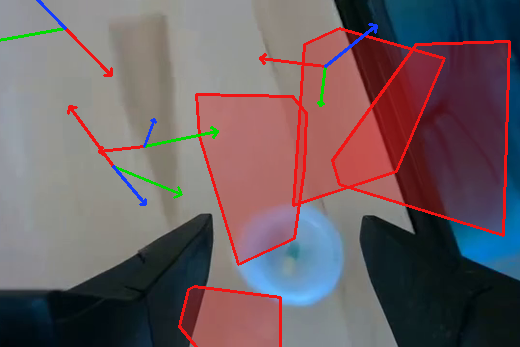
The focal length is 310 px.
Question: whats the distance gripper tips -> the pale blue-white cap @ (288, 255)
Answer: about 5.6 cm

